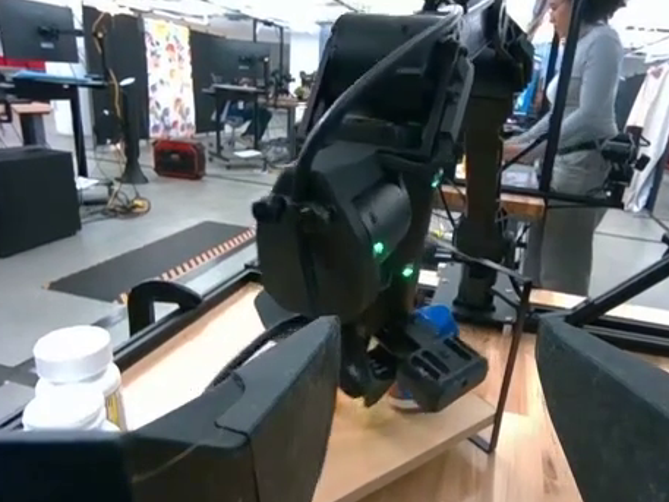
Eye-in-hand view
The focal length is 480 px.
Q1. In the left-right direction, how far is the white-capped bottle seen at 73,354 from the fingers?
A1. The left/right gap between the gripper fingers and the white-capped bottle seen at 73,354 measures 9.1 inches left.

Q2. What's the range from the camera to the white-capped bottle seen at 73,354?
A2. The white-capped bottle seen at 73,354 sits 12.3 inches from the camera.

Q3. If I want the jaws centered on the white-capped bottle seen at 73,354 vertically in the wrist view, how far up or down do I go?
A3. The TCP, moving up or down in the tool frame to center on the white-capped bottle seen at 73,354, needs to go 4.4 inches down.

